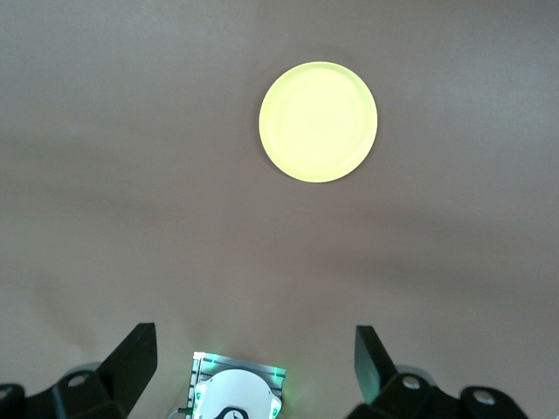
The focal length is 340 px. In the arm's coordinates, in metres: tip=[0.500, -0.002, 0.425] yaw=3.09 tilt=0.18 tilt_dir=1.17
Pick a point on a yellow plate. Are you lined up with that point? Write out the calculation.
Yellow plate: pixel (317, 124)
Spot straight below the gripper: (288, 175)
Offset right in the image ≈ 0.048 m
Offset up in the image ≈ 0.082 m
Image right, in the arm's axes = (cos(yaw), sin(yaw)) = (cos(3.09), sin(3.09)) = (-0.999, 0.052)
Image up, in the arm's axes = (-sin(yaw), cos(yaw)) = (-0.052, -0.999)
Move = offset right × image right + offset up × image up = 0.048 × (-0.999, 0.052) + 0.082 × (-0.052, -0.999) = (-0.052, -0.079) m
Target = tip + move = (0.500, -0.002) + (-0.052, -0.079) = (0.448, -0.081) m
Distance to move = √((-0.052)² + (-0.079)²) = 0.095 m
Lined up (within 0.02 m)? 0.095 ≥ 0.02, so no
